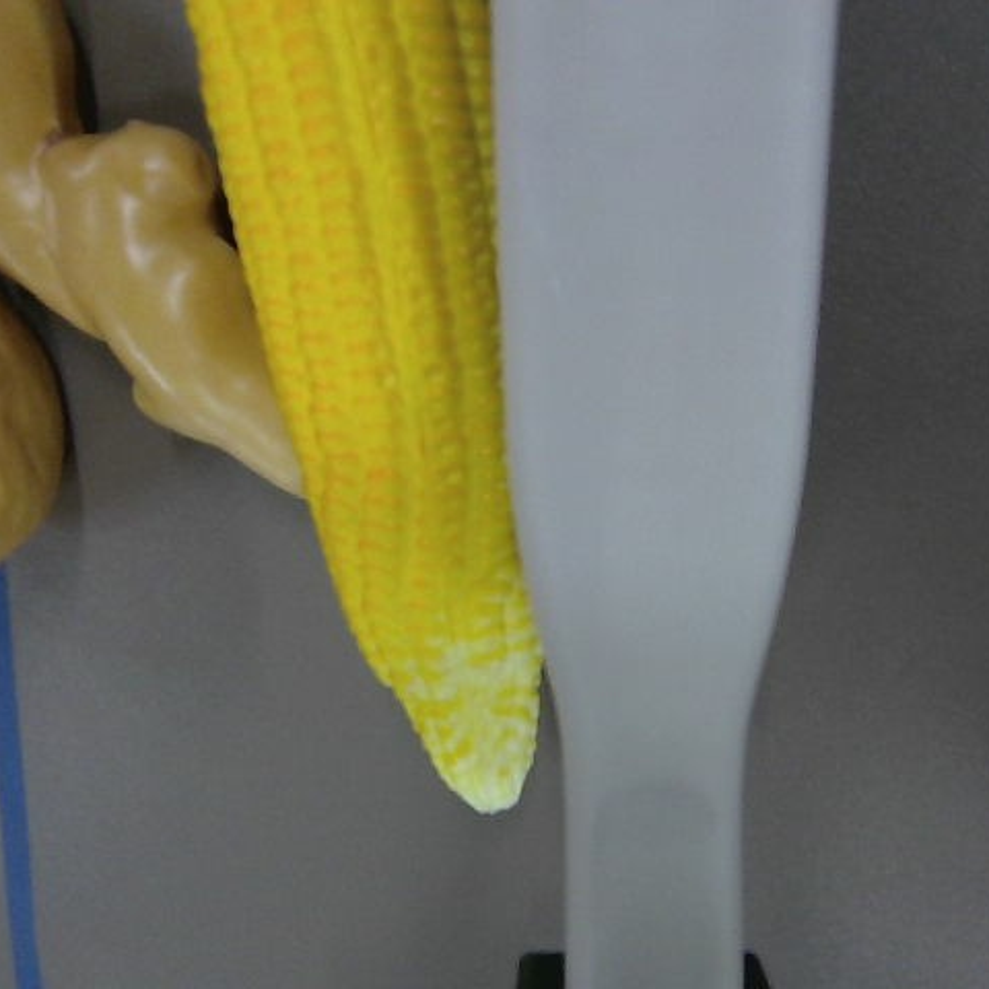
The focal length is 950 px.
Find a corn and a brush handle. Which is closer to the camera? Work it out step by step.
Corn: at (347, 104), depth ≈ 13.9 cm
Brush handle: at (664, 128), depth ≈ 8.7 cm
Depths: 8.7 < 13.9
Answer: brush handle
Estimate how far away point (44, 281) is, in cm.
19.2
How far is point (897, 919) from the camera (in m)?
0.188
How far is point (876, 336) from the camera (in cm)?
16.2
